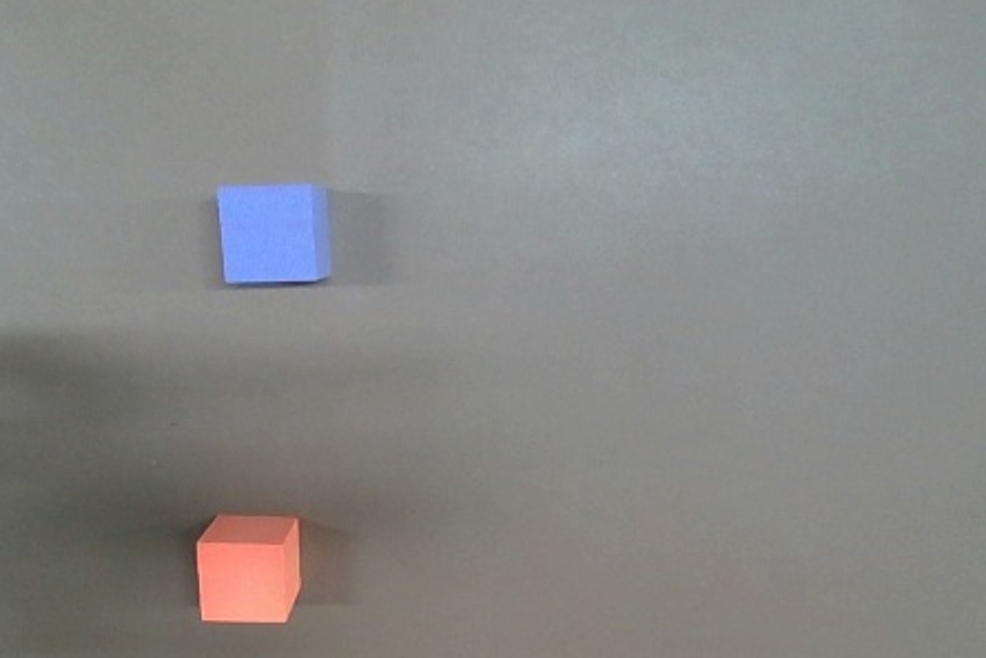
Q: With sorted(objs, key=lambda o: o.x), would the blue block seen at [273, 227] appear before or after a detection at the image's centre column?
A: before
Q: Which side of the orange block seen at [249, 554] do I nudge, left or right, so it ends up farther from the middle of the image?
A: right
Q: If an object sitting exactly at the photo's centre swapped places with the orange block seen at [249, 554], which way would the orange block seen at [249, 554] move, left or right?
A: right
